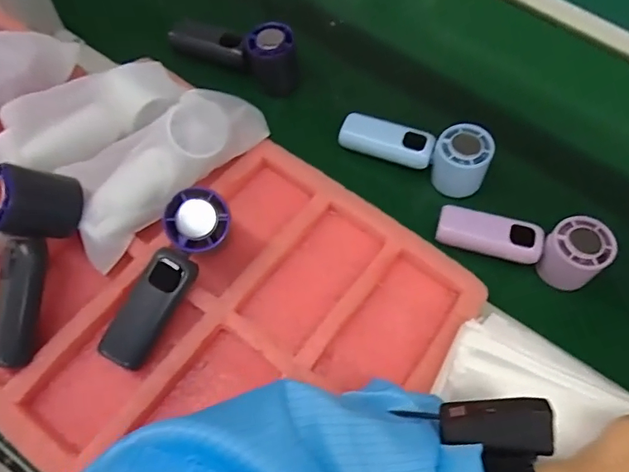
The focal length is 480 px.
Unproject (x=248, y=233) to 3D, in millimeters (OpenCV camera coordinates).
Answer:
(-62, -3, 451)

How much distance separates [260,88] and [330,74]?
0.259 ft

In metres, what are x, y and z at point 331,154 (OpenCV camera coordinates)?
(0.019, -0.094, 0.545)

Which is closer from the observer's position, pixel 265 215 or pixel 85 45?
pixel 265 215

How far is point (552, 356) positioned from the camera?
39.6cm

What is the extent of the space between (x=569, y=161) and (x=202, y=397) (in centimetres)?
45.3

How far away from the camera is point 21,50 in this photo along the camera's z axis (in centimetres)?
45.4

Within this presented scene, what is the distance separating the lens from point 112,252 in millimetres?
404

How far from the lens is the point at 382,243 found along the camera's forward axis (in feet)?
1.463

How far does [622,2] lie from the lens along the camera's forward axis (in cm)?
85.9

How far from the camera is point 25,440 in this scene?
0.347 metres

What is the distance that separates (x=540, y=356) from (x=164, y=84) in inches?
16.34

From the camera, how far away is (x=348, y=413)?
0.299 meters

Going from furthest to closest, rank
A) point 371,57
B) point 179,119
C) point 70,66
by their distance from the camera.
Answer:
point 371,57, point 70,66, point 179,119

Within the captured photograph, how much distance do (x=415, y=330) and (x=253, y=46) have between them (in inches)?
12.91

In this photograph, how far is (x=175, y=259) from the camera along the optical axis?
0.394m

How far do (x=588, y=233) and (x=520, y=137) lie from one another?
148 mm

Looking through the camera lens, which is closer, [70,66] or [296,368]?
[296,368]

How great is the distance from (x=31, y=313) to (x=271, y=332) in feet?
0.624

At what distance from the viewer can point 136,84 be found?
1.459 feet

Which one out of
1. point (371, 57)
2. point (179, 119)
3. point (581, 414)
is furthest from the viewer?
point (371, 57)

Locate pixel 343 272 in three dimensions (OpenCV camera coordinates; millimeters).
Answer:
(28, 34, 445)

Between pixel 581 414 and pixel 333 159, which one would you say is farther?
pixel 333 159
